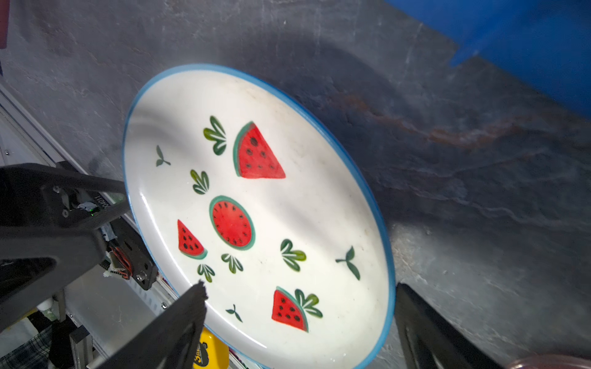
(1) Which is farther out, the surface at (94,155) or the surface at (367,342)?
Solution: the surface at (94,155)
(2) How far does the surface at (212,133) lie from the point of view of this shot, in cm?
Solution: Maybe 12.1 centimetres.
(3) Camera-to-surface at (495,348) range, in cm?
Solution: Looks like 11.7 centimetres.
